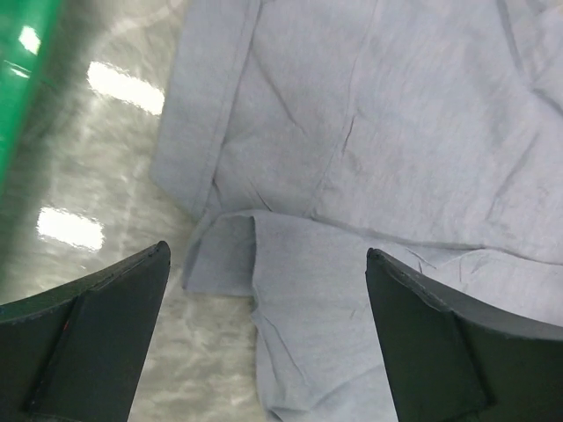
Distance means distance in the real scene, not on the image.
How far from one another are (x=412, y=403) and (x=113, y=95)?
23.2cm

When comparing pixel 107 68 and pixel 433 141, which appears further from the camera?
pixel 433 141

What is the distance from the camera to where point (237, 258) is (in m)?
0.26

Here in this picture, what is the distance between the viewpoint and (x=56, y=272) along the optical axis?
0.23 meters

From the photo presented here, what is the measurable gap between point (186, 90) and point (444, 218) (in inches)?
10.43

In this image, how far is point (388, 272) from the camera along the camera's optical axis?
0.12 meters

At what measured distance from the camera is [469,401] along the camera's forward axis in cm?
6.9

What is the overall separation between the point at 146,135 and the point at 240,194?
76 millimetres

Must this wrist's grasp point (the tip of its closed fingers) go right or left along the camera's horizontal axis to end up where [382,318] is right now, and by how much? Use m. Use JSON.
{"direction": "right", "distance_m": 0.043}

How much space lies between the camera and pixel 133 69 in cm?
22.2

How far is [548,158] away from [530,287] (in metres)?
0.15

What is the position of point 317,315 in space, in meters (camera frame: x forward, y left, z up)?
(0.314, -0.034, -0.093)

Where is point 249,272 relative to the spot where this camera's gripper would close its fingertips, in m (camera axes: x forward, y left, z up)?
(0.118, 0.018, -0.029)

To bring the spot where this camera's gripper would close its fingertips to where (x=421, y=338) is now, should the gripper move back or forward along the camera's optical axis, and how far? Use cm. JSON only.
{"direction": "back", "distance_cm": 5.8}

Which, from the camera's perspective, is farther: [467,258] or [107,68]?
[467,258]

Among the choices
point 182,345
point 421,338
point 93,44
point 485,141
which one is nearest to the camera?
point 421,338

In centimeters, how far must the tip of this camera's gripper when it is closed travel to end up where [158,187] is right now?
11.7

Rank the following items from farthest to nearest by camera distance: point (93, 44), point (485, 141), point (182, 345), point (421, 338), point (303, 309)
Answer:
point (485, 141) > point (303, 309) > point (182, 345) > point (93, 44) > point (421, 338)

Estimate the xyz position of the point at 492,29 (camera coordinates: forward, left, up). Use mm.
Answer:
(314, -195, 169)

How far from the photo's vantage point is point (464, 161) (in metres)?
0.33

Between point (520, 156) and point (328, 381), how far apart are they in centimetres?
30.6

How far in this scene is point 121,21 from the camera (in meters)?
0.21

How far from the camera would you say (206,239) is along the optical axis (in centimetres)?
24.6

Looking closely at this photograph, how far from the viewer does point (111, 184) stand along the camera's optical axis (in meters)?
0.23

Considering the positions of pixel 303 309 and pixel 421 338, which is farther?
pixel 303 309

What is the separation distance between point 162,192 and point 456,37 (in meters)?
0.28

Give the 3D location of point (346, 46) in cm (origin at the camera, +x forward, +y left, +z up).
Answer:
(26.2, -5.0, 12.8)
